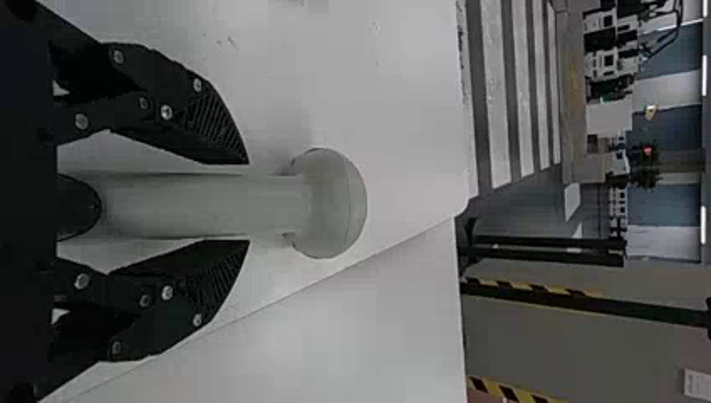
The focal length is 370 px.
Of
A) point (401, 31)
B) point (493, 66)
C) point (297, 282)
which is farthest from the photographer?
point (493, 66)

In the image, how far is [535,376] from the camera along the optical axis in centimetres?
206.7

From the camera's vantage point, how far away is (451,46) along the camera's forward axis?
19.46 inches

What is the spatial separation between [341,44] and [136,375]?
0.281m

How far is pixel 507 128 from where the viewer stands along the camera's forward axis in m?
3.338

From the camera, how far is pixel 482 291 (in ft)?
4.592

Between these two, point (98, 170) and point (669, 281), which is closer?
point (98, 170)

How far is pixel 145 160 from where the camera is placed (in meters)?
0.189

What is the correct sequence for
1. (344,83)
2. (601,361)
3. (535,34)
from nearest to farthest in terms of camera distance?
(344,83) → (601,361) → (535,34)

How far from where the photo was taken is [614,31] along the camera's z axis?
720.8cm

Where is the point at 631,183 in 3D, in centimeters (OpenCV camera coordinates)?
(876.0, -52.2, 1171.2)

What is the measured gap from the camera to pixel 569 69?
5897 mm

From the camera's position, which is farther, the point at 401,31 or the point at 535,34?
the point at 535,34

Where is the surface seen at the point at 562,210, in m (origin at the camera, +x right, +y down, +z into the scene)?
(3.171, 0.170, 5.709)

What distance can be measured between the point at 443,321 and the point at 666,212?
14301mm

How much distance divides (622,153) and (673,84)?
2.331m

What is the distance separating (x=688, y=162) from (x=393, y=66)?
47.267 ft

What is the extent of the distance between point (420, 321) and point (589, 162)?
6386 mm

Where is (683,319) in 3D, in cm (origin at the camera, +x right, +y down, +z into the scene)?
(92.9, 34.6, 104.3)

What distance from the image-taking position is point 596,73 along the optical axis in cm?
754.8

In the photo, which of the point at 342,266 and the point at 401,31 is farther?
the point at 401,31

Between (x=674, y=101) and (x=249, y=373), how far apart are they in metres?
14.584

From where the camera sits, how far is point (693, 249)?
429.98 inches
